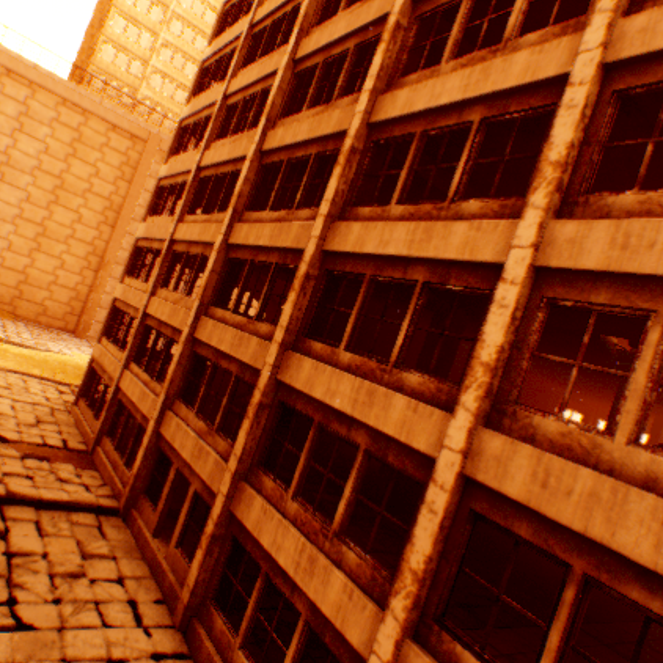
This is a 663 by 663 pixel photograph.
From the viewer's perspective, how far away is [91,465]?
1759cm

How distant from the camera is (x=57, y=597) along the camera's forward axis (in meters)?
10.1

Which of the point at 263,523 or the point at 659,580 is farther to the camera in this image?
the point at 263,523

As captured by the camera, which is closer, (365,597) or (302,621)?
(365,597)

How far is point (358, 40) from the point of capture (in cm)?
1288

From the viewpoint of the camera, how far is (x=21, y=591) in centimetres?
976

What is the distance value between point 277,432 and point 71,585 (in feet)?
18.2

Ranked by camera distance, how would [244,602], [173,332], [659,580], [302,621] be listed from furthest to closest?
[173,332]
[244,602]
[302,621]
[659,580]

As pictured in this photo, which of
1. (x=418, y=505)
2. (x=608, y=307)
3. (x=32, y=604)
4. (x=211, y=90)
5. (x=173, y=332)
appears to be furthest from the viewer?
(x=211, y=90)

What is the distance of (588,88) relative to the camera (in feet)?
24.0

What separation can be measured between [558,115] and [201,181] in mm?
14396

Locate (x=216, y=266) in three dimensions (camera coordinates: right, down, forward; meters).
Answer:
(-3.58, -2.00, 14.97)

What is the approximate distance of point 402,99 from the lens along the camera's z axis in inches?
415

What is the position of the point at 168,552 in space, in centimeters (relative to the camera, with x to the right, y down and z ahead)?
(-416, 556, 1249)

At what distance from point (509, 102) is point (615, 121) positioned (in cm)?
193

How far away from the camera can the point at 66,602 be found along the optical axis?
32.9ft

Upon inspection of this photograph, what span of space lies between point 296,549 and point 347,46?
40.1 ft

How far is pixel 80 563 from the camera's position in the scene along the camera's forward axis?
1135 centimetres

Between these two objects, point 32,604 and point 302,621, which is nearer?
point 302,621

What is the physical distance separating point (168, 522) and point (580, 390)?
19.7 metres

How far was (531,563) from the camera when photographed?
44.8 ft

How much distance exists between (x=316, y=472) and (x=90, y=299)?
33077mm

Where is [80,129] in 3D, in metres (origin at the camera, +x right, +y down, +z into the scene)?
(-20.03, -16.08, 37.65)
